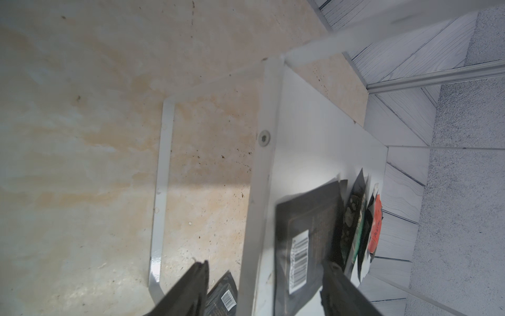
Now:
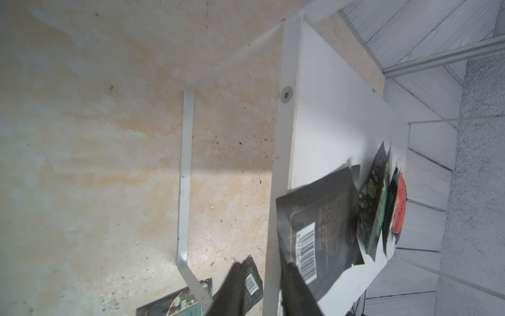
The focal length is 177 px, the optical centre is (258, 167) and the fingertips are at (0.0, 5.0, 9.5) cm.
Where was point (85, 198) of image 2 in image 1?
[40, 220]
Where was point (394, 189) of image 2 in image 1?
[369, 217]
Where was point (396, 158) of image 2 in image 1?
[374, 184]
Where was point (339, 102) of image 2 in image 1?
[319, 140]
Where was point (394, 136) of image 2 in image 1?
[372, 162]
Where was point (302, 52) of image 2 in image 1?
[281, 96]
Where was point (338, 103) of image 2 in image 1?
[318, 141]
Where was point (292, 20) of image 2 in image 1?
[273, 61]
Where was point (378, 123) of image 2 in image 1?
[357, 153]
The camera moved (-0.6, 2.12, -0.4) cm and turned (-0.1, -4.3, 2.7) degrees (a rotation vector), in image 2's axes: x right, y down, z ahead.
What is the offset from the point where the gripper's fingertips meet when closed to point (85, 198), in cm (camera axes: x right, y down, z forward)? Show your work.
Same point in image 1: (40, 220)
Lens distortion: small
Without the rotation = (40, 220) rotated by (0.1, 4.3, -2.7) degrees = (73, 224)
Shift in y = 224 - 198 = 26 px
Pixels from centre = 224 - 167 = 57 px
Depth = (focal length · move down - pixels from centre · move ahead) / shift = (177 · 2.12 - 57 · (-0.4)) / 26 = (375.24 - (-22.8)) / 26 = 398.04 / 26 = 15.3 cm
Right of the camera ≈ -15.1 cm
Down from the camera ≈ 2.5 cm
From the fingertips = (right, down, depth) - fingertips = (-15.1, 2.5, 15.3) - (0.0, 5.0, 9.5) = (-15.1, -2.5, 5.8) cm
Between the fingers? no
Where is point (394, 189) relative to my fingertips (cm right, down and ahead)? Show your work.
Same point in image 1: (369, 217)
Lens distortion: small
Without the rotation = (369, 217) rotated by (0.1, 4.3, -2.7) degrees = (391, 213)
Shift in y = 213 - 189 = 24 px
Pixels from centre = 213 - 167 = 46 px
Depth = (focal length · move down - pixels from centre · move ahead) / shift = (177 · 2.12 - 46 · (-0.4)) / 24 = (375.24 - (-18.4)) / 24 = 393.64 / 24 = 16.4 cm
Right of the camera = (x - centre x) · depth / focal length = (394 - 258) · 16.4 / 177 = 12.6 cm
Down from the camera = (y - centre y) · depth / focal length = (189 - 167) · 16.4 / 177 = 2.0 cm
From the fingertips = (right, down, depth) - fingertips = (12.6, 2.0, 16.4) - (0.0, 5.0, 9.5) = (12.6, -3.0, 6.9) cm
Between the fingers? no
